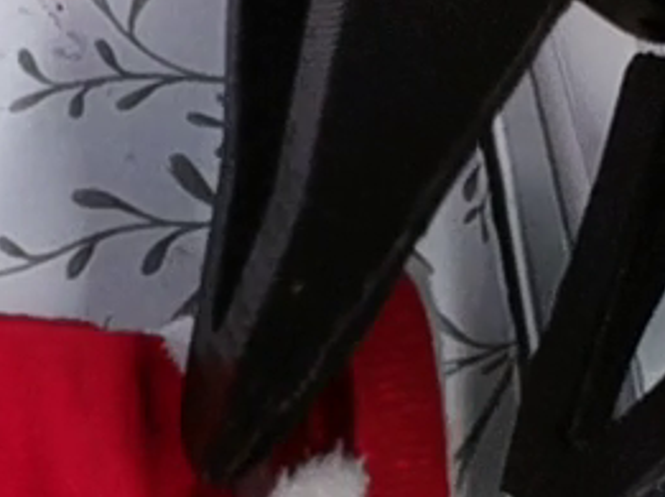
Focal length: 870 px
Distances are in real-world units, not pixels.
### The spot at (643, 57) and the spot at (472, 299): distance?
47 mm

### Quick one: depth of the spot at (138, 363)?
99 mm

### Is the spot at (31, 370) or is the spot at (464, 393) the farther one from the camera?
The spot at (464, 393)

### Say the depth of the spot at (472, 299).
135 mm

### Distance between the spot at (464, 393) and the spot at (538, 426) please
16 mm

